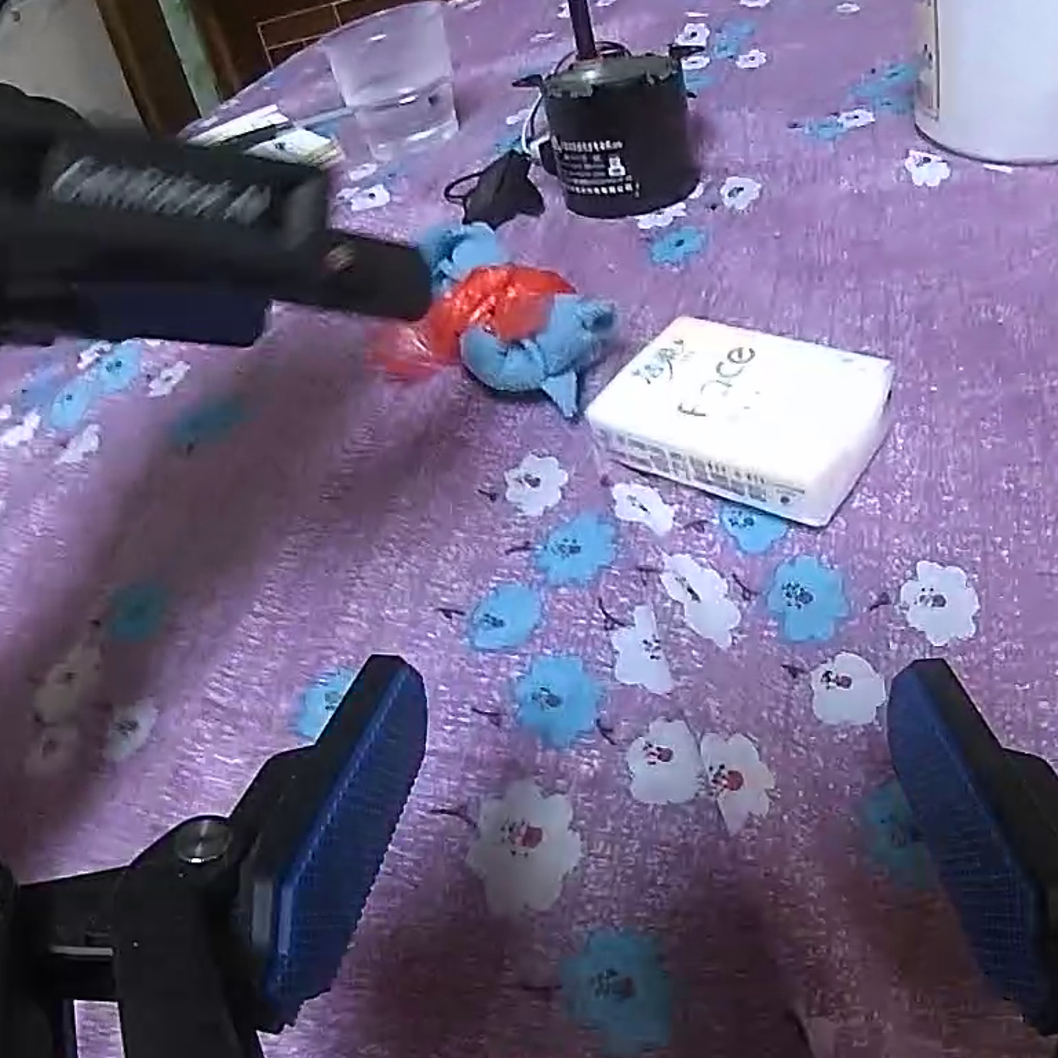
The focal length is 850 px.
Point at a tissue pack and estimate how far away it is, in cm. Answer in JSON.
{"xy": [777, 424], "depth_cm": 19.5}
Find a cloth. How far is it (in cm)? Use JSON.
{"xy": [685, 1040], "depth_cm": 11.3}
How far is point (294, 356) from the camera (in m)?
0.294
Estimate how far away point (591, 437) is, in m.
0.232
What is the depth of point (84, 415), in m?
0.294
